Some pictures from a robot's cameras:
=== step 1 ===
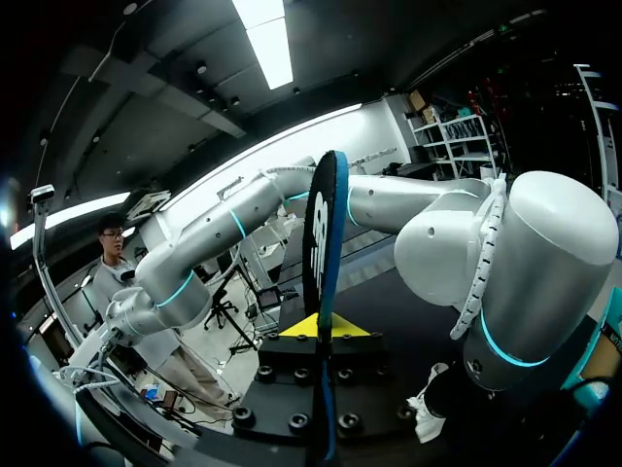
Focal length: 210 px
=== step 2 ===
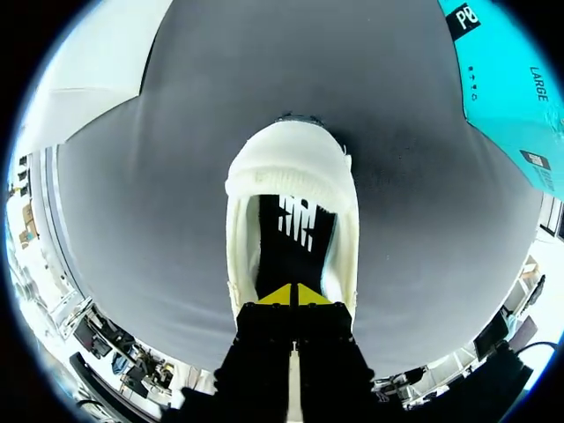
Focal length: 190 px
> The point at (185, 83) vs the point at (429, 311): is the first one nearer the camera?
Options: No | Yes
Yes
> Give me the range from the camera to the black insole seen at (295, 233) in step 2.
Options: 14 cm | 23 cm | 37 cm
14 cm
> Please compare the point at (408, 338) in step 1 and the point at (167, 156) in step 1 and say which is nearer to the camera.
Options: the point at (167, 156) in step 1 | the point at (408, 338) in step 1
the point at (408, 338) in step 1
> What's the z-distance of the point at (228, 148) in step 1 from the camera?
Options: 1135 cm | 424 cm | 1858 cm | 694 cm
424 cm
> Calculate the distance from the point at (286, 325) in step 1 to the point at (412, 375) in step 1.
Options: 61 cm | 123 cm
61 cm
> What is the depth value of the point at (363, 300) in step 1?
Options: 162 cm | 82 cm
82 cm
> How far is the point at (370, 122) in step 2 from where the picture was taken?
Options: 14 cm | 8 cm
14 cm
